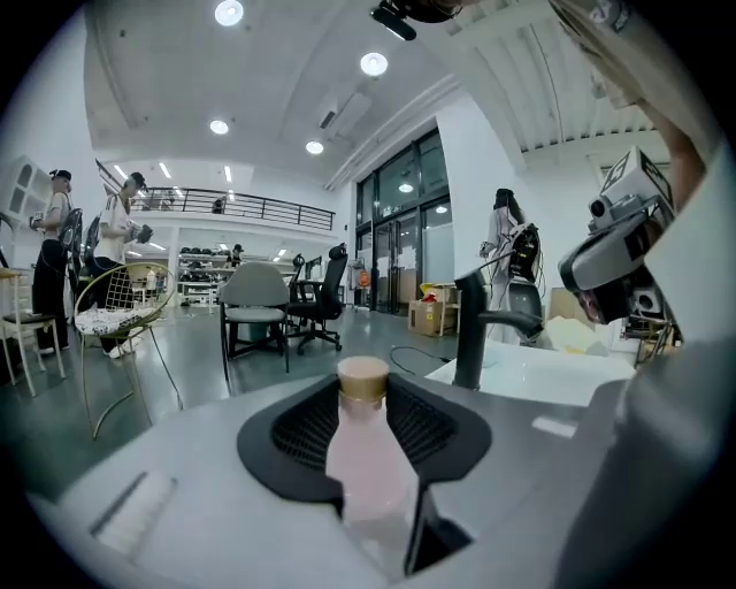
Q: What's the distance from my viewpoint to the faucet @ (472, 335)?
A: 23 centimetres.
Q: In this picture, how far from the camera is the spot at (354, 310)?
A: 504 centimetres.
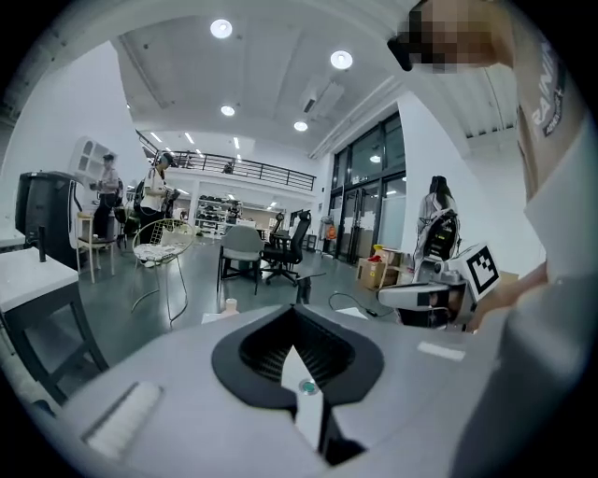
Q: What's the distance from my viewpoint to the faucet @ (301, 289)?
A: 41 centimetres.
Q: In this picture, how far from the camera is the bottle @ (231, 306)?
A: 34 centimetres.
